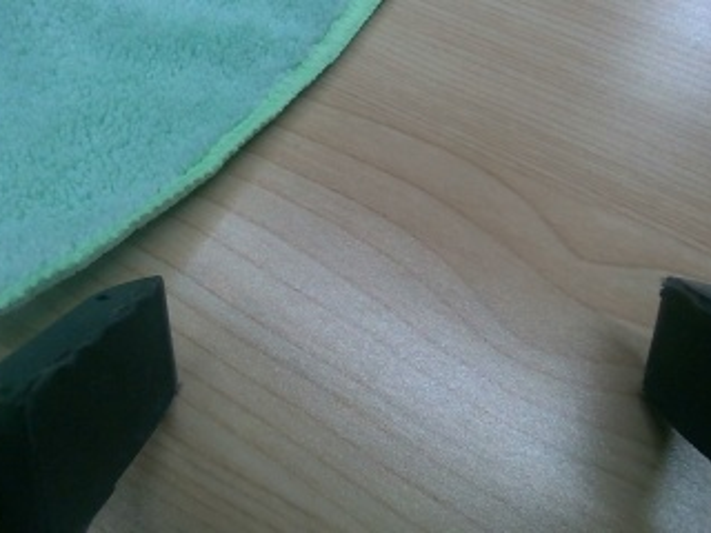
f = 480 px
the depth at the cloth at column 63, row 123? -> 127 millimeters.
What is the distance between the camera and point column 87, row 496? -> 63 millimeters.
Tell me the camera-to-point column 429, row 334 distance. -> 100 millimeters.
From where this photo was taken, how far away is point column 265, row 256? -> 109 millimeters.
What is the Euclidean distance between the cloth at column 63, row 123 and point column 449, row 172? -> 101 millimeters.
